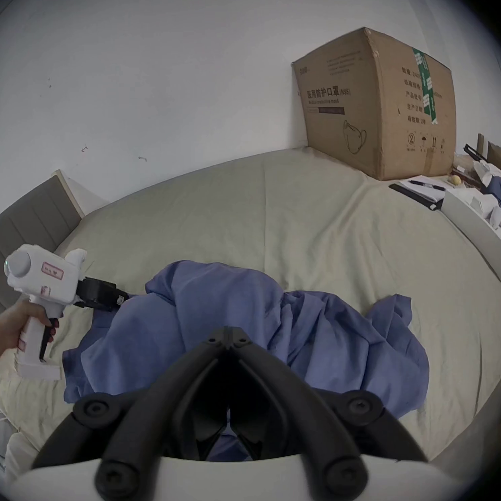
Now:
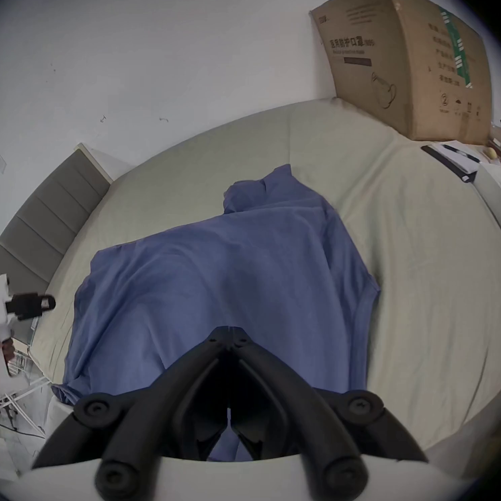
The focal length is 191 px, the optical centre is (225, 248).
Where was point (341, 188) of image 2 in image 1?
[318, 227]
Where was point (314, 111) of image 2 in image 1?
[287, 159]
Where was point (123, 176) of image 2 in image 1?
[95, 212]
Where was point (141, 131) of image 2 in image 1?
[119, 168]
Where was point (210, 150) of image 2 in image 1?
[186, 192]
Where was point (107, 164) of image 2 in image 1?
[81, 197]
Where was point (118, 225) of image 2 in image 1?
[87, 260]
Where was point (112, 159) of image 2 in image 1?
[86, 193]
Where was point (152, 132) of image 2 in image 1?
[129, 170]
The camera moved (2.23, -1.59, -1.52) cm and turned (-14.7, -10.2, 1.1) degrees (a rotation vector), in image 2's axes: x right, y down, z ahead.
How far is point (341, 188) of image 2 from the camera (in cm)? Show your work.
Match in image 1: (318, 227)
Lens distortion: too large to triangulate
Estimated depth: about 30.3 cm
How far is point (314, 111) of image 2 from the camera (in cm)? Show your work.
Match in image 1: (287, 159)
Lens distortion: too large to triangulate
Estimated depth: about 59.5 cm
